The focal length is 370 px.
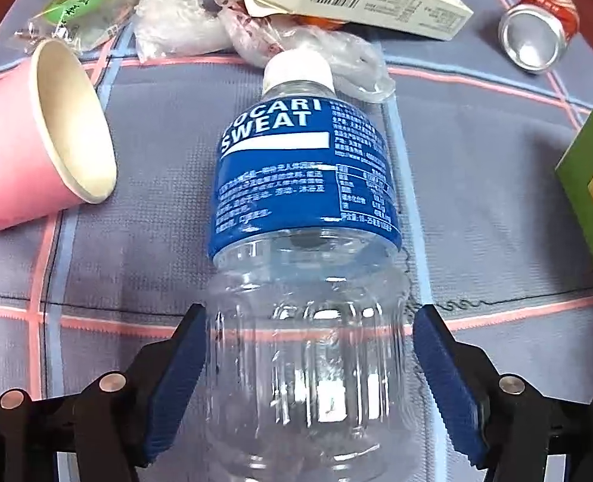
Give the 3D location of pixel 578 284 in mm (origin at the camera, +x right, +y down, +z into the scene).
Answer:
(162, 28, 165)

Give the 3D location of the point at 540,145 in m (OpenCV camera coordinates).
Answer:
(0.161, -0.061, 0.197)

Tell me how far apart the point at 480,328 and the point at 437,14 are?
0.615ft

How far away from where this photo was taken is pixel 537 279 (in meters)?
0.163

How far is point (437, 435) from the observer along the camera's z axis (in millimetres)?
133

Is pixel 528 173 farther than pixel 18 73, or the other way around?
pixel 528 173

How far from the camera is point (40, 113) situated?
0.315 ft

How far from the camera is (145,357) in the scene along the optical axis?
0.086 meters

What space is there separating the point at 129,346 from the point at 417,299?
0.123 metres

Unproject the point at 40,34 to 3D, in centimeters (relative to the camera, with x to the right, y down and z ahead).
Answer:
(-17.1, -13.1, 16.8)

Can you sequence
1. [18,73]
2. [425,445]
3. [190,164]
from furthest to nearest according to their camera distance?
[190,164], [425,445], [18,73]

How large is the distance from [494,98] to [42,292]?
0.281 meters

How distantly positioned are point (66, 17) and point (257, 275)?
209 mm

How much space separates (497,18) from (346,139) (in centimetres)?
27.3

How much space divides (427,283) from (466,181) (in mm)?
64

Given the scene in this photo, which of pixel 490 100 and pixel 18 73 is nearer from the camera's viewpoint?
pixel 18 73

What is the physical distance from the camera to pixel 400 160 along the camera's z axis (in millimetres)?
178

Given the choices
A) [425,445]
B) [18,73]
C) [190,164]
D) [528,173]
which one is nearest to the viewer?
[18,73]

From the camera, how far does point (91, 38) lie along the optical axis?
0.178 metres

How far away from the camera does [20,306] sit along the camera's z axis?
0.131 m

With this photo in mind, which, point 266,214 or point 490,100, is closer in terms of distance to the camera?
point 266,214

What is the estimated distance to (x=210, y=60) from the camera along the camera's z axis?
188mm

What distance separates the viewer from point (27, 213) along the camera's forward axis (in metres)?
0.120
